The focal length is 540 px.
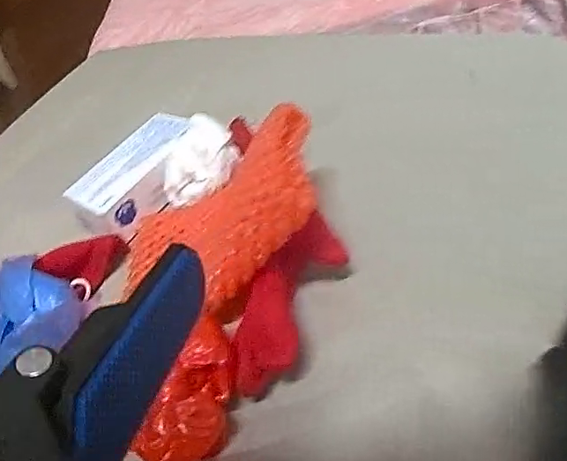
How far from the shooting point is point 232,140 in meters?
0.354

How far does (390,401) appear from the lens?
8.99 inches

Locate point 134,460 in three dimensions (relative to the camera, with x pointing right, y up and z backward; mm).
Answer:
(-77, -112, -239)

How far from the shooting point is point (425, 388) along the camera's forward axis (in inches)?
8.98

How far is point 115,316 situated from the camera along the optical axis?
0.311 ft

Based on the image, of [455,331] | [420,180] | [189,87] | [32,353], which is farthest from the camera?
[189,87]

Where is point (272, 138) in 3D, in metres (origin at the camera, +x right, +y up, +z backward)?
(-0.006, 0.042, -0.251)

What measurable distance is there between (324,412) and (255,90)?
0.305 m

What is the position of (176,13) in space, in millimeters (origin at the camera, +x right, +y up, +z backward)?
(-189, 341, -830)

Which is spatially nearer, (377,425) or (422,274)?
(377,425)

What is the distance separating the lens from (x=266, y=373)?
23.9 cm

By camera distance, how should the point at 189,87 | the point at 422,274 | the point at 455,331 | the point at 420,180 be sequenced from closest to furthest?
the point at 455,331
the point at 422,274
the point at 420,180
the point at 189,87

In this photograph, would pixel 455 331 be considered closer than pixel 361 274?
Yes

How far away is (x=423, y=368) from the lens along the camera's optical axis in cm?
23.5

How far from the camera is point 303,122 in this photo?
0.268m

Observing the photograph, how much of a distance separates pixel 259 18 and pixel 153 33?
17.9cm

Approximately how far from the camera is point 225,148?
32.9 centimetres

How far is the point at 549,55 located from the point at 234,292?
0.319 metres

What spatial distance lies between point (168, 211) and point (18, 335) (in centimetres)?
13.0

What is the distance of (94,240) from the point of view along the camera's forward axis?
323 millimetres

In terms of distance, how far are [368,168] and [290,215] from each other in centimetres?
13.0

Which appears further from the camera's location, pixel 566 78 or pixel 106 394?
pixel 566 78

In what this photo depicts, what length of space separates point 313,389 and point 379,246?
0.304 ft
